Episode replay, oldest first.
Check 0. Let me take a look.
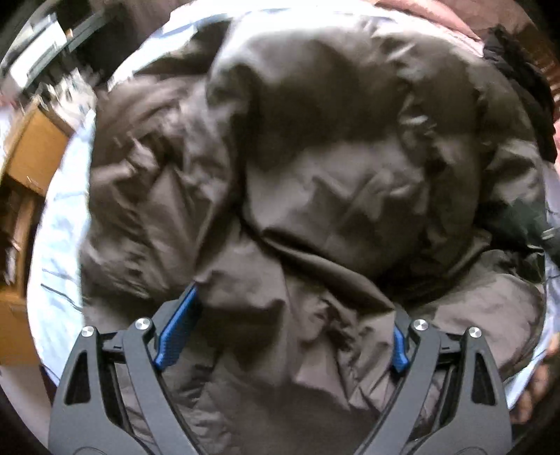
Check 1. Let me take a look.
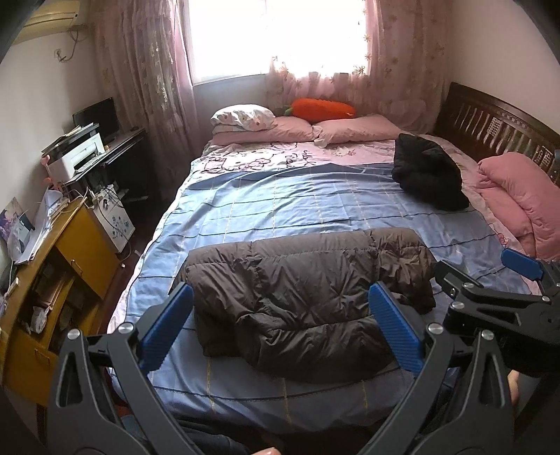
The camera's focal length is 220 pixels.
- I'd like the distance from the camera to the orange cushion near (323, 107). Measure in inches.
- It's about 56.9 inches away.
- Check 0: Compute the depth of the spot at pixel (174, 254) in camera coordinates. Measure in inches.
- About 5.1 inches from the camera.
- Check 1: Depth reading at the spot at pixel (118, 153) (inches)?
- The depth is 47.9 inches.
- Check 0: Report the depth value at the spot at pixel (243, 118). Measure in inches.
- Maybe 3.9 inches.
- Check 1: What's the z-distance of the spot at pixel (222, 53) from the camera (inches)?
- Maybe 51.7 inches.
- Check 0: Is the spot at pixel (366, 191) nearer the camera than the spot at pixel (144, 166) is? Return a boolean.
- True
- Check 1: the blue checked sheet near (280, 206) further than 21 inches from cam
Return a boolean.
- True
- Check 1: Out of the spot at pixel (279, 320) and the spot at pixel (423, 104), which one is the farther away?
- I'd go with the spot at pixel (423, 104).
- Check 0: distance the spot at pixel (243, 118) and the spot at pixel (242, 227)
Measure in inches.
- 2.2 inches or so.
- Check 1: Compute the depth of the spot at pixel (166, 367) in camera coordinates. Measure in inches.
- That's 14.5 inches.
